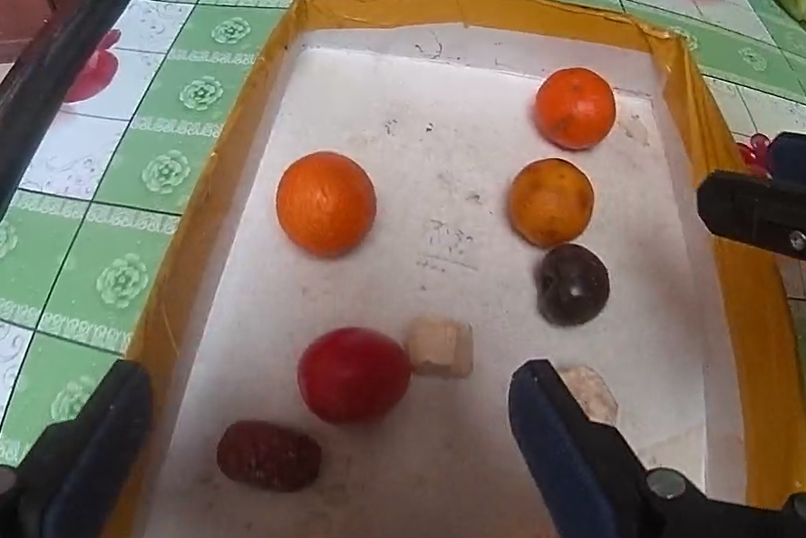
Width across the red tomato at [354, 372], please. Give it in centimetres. Best guess: 3.2 centimetres.
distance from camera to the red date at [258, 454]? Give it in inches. The camera is 5.6 inches from the red date at [258, 454].
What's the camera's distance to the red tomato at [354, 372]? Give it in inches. Somewhere near 5.9 inches.
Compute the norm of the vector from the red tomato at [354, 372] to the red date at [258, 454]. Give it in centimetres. I get 3.5 centimetres.
